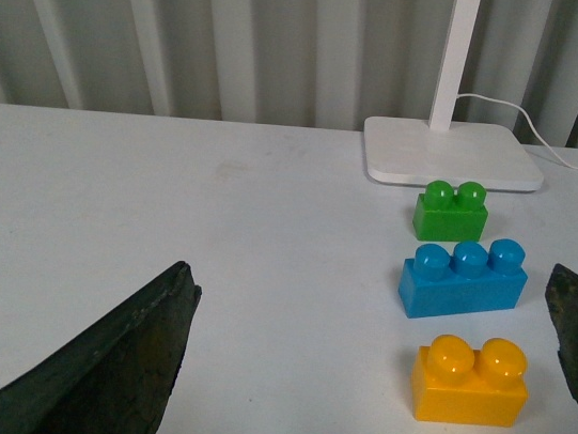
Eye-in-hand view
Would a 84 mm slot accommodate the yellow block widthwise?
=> Yep.
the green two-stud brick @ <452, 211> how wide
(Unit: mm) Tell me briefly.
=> Around 67 mm across.
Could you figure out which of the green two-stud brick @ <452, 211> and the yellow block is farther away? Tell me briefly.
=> The green two-stud brick is further.
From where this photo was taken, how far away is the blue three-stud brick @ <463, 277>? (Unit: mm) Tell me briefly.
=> Close to 330 mm.
